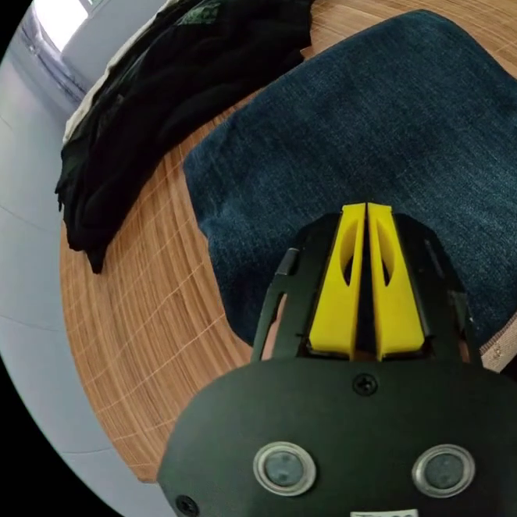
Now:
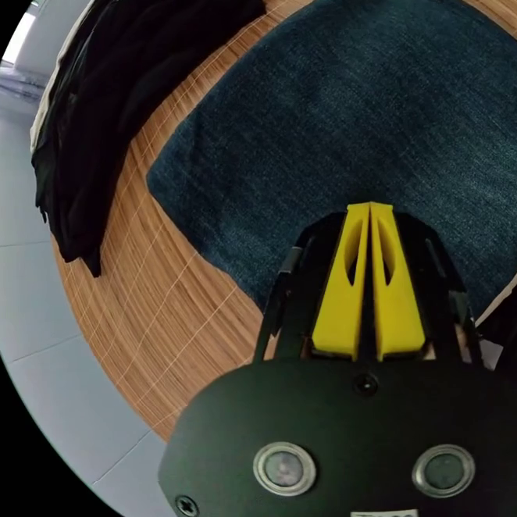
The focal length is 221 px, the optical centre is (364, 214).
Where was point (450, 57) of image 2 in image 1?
[452, 98]
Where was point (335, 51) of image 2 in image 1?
[352, 83]
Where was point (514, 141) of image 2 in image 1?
[512, 172]
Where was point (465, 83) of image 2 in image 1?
[465, 120]
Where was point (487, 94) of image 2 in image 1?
[486, 131]
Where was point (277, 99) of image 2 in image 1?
[295, 113]
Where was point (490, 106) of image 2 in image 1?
[489, 141]
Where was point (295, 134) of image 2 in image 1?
[304, 144]
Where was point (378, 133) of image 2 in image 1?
[380, 154]
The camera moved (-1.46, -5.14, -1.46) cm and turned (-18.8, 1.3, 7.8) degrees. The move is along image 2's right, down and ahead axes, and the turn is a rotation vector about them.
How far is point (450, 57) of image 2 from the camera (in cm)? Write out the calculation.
Same point in image 1: (452, 98)
Lens distortion: too large to triangulate
Estimated depth ≈ 18.7 cm
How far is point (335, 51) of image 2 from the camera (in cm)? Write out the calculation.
Same point in image 1: (352, 83)
Lens distortion: too large to triangulate
Estimated depth ≈ 18.2 cm
